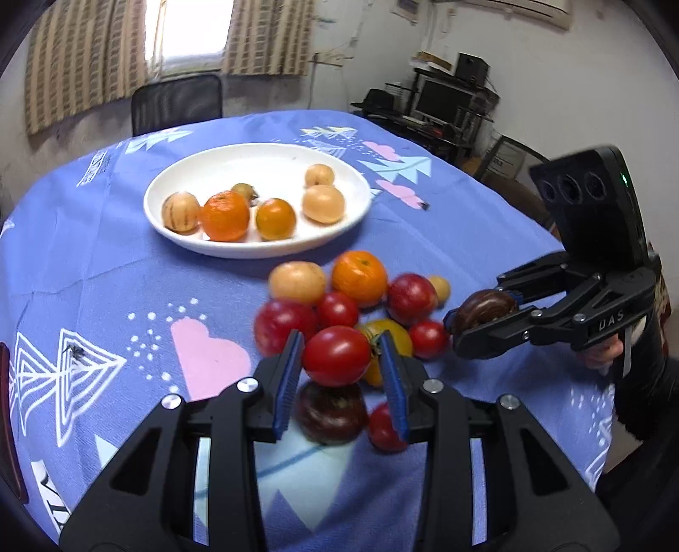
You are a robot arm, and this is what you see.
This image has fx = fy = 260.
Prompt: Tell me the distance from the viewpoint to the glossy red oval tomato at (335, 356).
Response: Roughly 10 centimeters

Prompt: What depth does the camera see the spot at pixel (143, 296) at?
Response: Roughly 17 centimeters

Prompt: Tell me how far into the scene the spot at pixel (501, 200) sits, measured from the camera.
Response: Roughly 40 centimeters

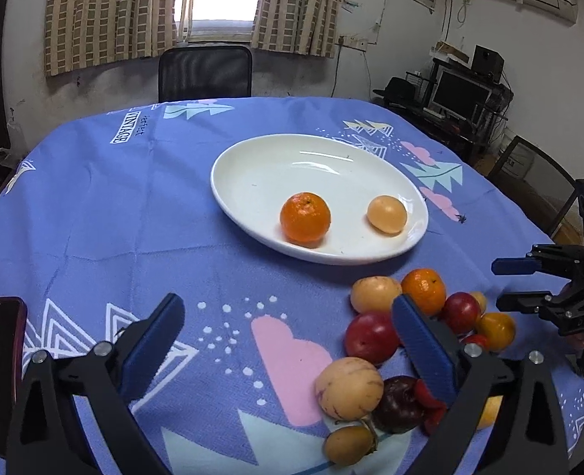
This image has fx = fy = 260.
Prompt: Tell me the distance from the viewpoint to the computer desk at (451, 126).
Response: Roughly 114 centimeters

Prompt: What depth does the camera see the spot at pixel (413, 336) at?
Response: Roughly 9 centimeters

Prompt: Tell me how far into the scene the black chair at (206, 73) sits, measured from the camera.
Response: Roughly 93 centimeters

